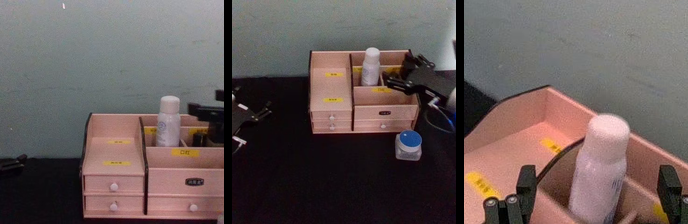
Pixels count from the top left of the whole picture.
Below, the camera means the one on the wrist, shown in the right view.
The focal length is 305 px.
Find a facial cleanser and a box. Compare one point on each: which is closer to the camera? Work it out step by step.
Facial cleanser: at (599, 170), depth: about 24.5 cm
Box: at (492, 164), depth: about 34.0 cm
Depths: 24.5 < 34.0
Answer: facial cleanser
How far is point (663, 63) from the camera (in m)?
0.39
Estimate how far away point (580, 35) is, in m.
0.46
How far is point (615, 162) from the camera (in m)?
0.25
